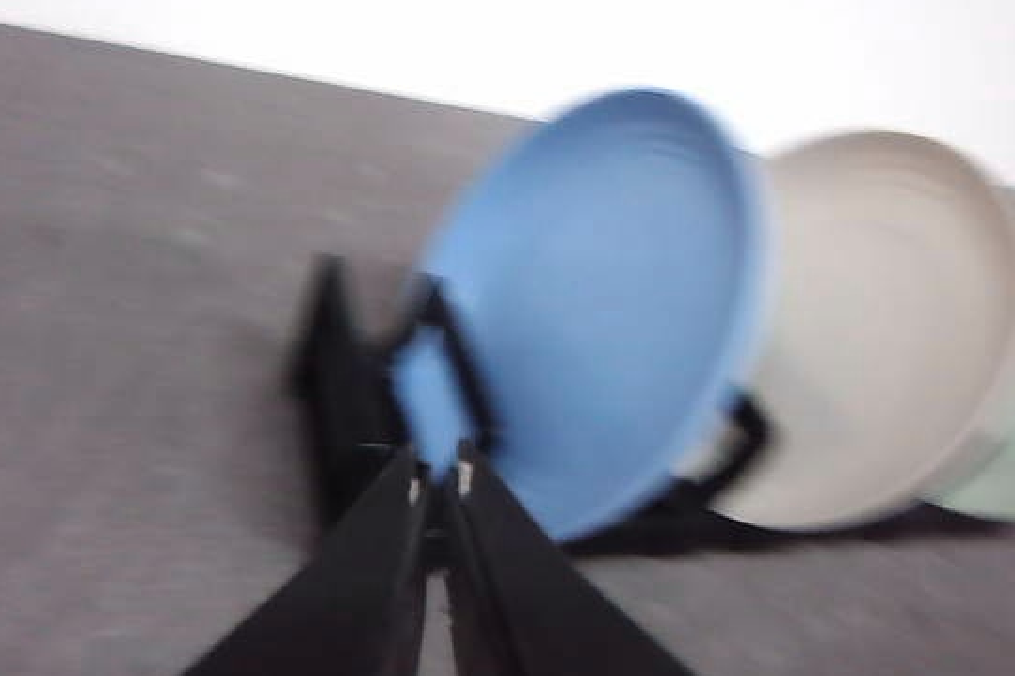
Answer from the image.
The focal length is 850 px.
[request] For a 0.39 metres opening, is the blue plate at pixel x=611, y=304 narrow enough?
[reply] yes
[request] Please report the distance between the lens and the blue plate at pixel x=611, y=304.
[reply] approx. 390 millimetres
